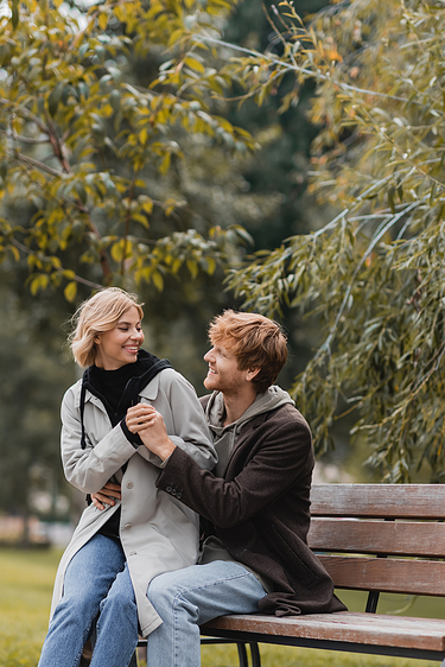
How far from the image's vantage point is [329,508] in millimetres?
4670

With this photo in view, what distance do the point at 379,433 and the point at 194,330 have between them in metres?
11.0

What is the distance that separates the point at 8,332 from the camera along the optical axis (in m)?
27.6

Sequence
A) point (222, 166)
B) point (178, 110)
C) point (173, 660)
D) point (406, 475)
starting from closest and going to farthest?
point (173, 660), point (406, 475), point (178, 110), point (222, 166)

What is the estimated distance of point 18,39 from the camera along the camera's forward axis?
6564 millimetres

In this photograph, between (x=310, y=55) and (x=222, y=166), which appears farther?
(x=222, y=166)

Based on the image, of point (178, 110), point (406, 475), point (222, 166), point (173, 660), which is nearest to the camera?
point (173, 660)

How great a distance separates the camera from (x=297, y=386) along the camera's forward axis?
619 centimetres

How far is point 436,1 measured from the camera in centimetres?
643

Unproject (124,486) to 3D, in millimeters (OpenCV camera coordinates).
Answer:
(-384, 595, 4180)

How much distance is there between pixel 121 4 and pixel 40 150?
1093cm

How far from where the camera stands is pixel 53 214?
690 cm

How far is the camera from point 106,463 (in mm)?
4107

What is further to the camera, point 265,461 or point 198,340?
point 198,340

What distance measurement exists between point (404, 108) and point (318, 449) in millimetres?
2037

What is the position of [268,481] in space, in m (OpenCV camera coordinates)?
(0.17, 0.55, 4.03)

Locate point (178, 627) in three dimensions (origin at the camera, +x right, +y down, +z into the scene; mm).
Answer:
(-157, 1054, 3831)

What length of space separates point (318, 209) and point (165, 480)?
1281 centimetres

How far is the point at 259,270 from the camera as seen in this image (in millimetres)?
6150

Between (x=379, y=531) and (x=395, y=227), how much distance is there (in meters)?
4.74

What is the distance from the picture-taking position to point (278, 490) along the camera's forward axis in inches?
160

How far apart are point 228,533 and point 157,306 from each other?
991 centimetres

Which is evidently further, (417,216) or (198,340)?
(198,340)
